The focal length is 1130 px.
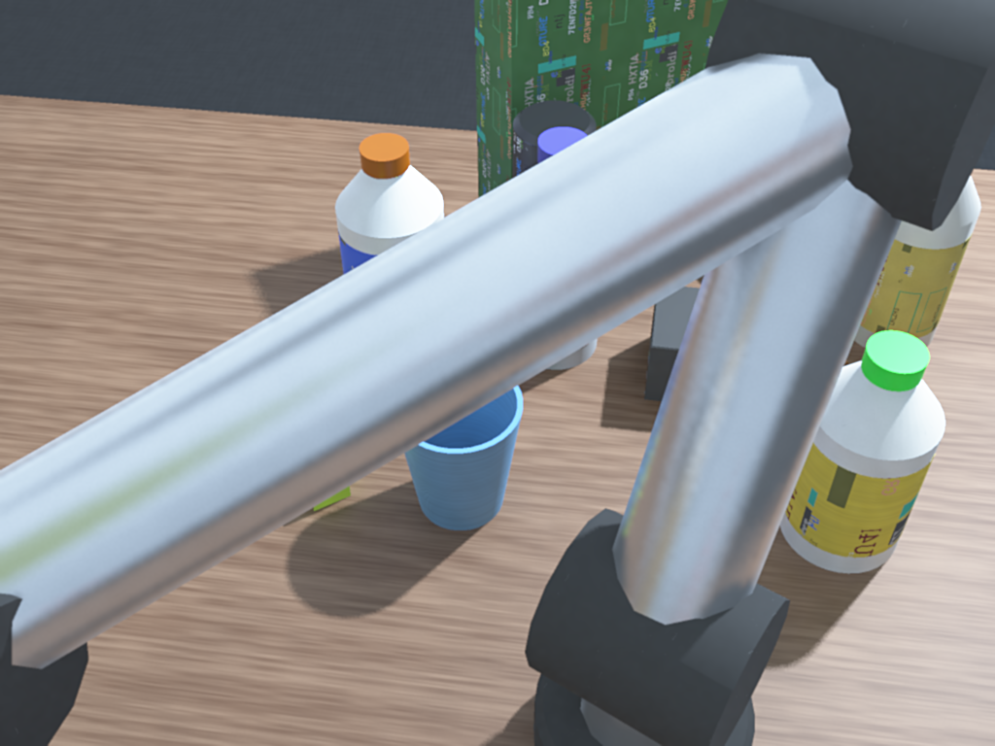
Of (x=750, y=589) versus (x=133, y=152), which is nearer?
(x=750, y=589)

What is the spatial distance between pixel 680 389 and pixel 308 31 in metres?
2.204

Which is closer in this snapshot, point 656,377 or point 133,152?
point 656,377

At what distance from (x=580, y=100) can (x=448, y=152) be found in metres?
0.188

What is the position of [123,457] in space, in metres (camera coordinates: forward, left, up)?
(0.341, 0.112, -0.026)

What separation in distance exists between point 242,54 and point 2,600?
221.9 centimetres

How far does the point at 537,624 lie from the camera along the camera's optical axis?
1.574 feet

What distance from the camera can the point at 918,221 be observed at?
0.389 meters

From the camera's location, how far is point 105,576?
34.0 centimetres

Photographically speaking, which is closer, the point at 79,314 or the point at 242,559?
the point at 242,559

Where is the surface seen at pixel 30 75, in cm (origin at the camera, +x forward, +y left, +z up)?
(233.2, 96.2, 61.4)

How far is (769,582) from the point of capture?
0.631 m

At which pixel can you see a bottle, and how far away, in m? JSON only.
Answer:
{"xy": [867, 459], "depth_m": 0.569}

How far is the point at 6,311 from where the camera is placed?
0.792 meters

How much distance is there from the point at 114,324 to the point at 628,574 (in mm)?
463

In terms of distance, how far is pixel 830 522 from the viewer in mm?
610

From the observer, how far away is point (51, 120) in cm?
96.1

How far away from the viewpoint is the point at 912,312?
0.729 meters
